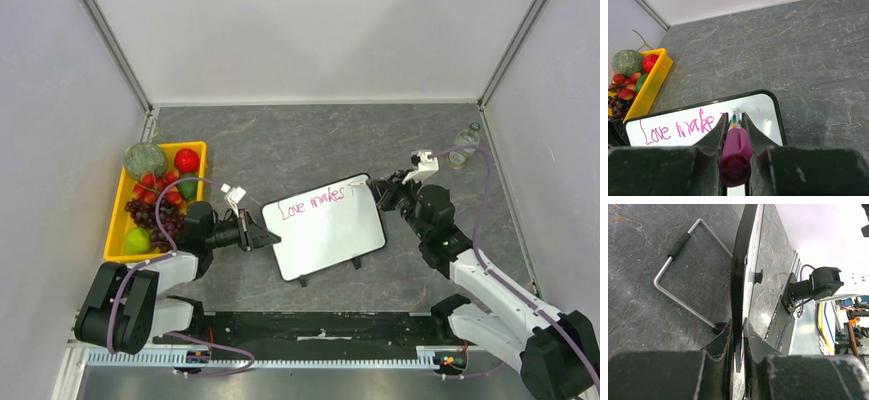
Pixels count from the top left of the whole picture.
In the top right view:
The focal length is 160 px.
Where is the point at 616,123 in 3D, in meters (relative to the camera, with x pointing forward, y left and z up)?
(0.330, 0.254, -0.052)

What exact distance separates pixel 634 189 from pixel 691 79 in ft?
1.690

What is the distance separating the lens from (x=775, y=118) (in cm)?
20.8

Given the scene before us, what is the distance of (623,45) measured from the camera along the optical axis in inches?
27.14

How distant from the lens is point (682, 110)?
0.256 meters

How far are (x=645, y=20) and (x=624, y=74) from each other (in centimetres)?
33.1

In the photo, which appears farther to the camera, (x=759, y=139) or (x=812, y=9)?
(x=812, y=9)

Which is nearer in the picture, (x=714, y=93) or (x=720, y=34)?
(x=714, y=93)

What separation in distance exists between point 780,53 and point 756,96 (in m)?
0.240

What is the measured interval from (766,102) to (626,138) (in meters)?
0.308

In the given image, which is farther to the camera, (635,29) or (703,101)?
(635,29)

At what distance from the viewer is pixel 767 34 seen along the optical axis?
45.8cm

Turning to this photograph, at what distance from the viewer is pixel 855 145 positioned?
25.3cm

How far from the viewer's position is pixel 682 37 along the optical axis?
0.677m

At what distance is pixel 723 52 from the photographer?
51.0cm

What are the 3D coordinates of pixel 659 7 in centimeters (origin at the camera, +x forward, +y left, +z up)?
(74.1, 36.8, 42.8)

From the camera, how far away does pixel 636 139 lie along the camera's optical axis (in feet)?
0.994
